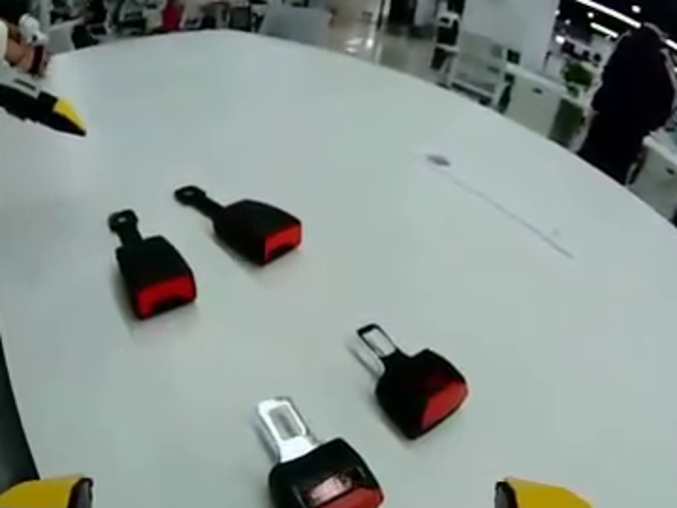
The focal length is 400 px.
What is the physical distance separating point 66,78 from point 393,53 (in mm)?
4611

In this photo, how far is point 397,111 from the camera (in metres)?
0.821

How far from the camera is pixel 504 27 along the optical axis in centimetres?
410.9

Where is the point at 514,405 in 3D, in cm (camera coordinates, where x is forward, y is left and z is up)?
(27.4, -14.0, -11.2)

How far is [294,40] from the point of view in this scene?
1678 millimetres

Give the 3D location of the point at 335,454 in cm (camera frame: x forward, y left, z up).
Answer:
(19.4, -0.1, -10.6)

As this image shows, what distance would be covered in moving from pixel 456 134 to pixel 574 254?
0.385m

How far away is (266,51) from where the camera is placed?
1235mm

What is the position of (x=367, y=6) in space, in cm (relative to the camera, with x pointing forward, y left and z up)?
(505.4, -55.3, 361.8)

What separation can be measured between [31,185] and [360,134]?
0.513 meters

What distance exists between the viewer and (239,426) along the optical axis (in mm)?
224

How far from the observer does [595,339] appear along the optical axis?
1.163 feet

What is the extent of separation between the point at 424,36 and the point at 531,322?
5676 millimetres

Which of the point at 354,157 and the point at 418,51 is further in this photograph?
the point at 418,51

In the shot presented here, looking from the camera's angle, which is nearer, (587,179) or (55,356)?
(55,356)

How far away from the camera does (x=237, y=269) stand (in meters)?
0.338

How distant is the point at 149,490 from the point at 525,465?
0.248 metres

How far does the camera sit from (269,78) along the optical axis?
2.986ft

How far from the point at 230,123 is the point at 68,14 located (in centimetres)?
514.1

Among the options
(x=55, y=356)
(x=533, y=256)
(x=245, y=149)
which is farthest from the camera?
(x=245, y=149)

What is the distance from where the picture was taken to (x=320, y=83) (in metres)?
0.922

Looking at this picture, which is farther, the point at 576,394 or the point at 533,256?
the point at 533,256

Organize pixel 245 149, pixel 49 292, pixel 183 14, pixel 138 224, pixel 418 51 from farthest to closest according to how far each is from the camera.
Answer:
pixel 418 51
pixel 183 14
pixel 245 149
pixel 138 224
pixel 49 292
